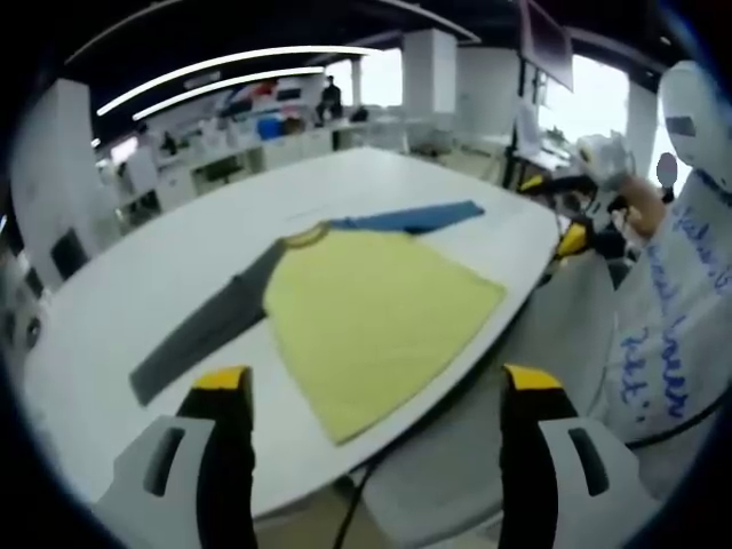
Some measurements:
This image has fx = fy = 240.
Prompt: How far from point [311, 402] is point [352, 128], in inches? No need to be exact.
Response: 114 inches

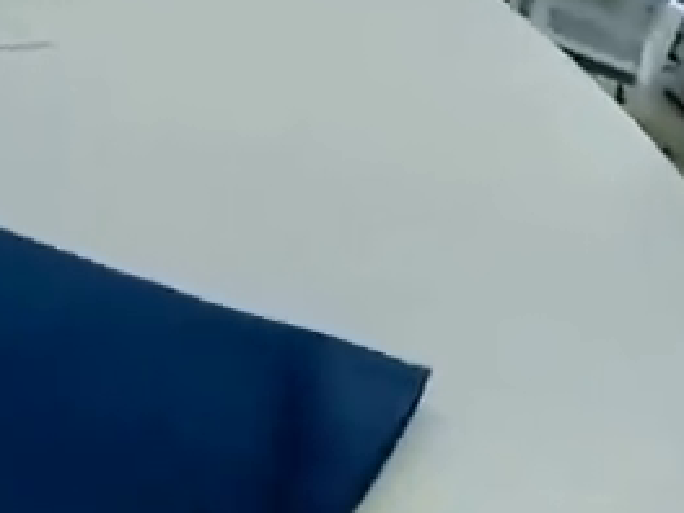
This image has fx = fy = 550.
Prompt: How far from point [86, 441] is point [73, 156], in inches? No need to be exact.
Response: 6 inches

